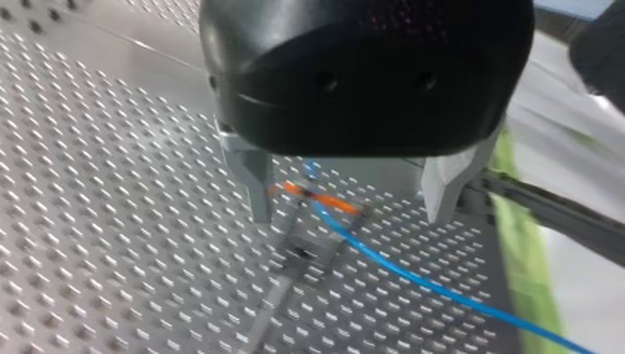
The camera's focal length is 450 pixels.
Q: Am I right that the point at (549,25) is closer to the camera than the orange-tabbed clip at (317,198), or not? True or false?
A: False
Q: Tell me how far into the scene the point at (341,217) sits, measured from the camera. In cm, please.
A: 41.4
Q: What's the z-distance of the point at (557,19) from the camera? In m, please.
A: 1.066
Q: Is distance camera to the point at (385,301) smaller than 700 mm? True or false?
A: True
